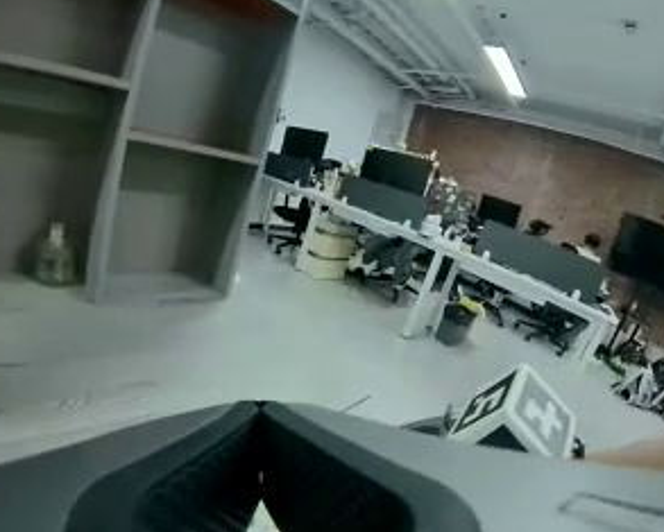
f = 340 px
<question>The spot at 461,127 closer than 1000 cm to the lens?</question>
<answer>Yes.</answer>
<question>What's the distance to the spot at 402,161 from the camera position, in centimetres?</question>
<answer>262.0</answer>
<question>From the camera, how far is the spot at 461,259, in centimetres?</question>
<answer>233.5</answer>
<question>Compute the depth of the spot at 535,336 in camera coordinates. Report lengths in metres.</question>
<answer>3.744</answer>
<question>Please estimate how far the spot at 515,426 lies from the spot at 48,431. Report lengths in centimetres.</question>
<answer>37.5</answer>
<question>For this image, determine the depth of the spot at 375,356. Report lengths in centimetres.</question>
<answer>222.1</answer>
